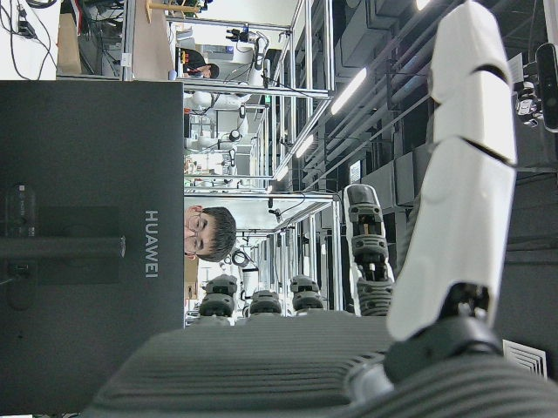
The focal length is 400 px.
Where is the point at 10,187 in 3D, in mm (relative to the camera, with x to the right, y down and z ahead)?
(-423, -38, 630)

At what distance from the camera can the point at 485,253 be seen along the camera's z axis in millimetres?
77

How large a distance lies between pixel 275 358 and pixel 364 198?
14.4cm

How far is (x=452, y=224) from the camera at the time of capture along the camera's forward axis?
79 mm

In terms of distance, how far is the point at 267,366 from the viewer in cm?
8.5

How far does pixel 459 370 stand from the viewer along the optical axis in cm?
6.4

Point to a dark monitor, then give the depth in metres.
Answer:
(91,243), 0.573 metres

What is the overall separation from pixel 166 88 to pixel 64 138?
0.593 ft

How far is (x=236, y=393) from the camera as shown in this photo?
0.078 m

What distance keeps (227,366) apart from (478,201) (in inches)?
2.40

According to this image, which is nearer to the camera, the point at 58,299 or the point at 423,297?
the point at 423,297

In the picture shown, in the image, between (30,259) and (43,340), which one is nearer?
(30,259)

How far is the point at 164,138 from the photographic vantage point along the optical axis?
2.171 feet

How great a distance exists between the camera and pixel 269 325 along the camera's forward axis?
4.18 inches

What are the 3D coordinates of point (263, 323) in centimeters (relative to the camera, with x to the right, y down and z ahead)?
(-0.4, 3.0, 10.8)

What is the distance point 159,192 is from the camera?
2.159ft

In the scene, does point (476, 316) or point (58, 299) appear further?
point (58, 299)

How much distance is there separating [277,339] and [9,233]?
0.679m
